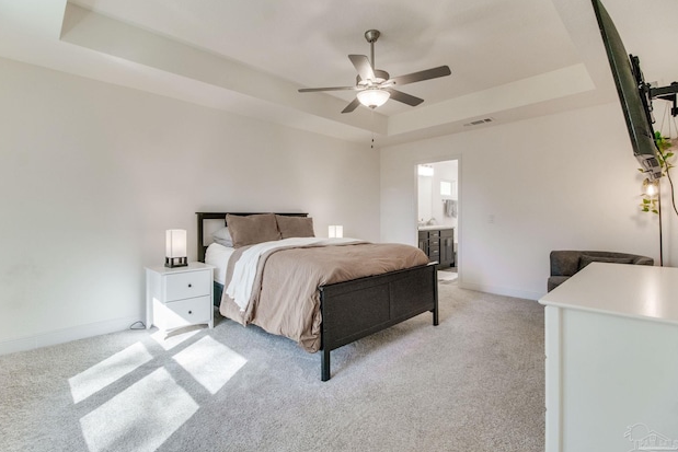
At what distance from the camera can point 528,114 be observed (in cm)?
426

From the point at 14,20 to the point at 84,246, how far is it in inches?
72.7

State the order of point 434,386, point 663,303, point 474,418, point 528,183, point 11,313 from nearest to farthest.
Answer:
point 663,303, point 474,418, point 434,386, point 11,313, point 528,183

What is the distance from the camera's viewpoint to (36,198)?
2.85 m

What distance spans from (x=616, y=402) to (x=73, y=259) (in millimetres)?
3917

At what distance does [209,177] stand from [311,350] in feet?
8.47

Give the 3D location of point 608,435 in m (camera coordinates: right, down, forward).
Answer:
(0.87, 0.67, 1.06)

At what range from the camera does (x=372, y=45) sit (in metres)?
3.02

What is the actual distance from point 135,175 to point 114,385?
209 cm

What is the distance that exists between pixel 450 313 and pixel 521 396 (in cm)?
177

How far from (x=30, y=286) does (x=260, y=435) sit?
259 centimetres

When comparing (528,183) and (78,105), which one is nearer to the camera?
(78,105)

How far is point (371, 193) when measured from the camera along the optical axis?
6163 millimetres

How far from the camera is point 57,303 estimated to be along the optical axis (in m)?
2.95

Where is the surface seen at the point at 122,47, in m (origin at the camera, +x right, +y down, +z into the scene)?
(-1.84, -1.51, 2.76)

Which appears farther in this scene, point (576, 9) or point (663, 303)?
point (576, 9)

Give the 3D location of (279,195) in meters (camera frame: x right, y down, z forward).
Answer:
(-0.85, -0.44, 4.68)

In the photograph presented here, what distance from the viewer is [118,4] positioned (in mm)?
2559

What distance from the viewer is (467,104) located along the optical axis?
442 cm

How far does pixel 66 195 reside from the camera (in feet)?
9.81

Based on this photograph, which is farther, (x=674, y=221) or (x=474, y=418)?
(x=674, y=221)

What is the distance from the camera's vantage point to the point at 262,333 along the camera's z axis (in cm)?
321

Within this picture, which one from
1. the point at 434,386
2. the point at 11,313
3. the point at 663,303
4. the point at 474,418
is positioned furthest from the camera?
the point at 11,313
